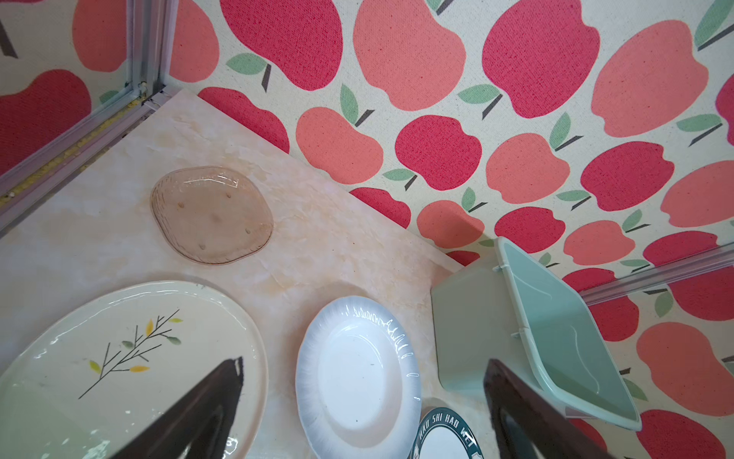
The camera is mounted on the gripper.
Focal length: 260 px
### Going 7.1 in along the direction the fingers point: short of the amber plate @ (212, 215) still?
Yep.

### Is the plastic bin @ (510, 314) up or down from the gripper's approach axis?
Down.

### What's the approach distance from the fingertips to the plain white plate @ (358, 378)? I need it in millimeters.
186 mm.

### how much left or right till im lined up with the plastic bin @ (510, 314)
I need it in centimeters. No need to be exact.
24 cm right.

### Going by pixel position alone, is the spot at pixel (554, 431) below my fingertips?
Yep.

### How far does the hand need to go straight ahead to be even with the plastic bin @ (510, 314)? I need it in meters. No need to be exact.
0.24 m.

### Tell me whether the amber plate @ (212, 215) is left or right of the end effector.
Left.

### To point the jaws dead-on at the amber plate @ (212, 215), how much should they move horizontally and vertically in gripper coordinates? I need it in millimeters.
218 mm left and 70 mm down.

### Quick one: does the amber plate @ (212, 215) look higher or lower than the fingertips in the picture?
Higher.

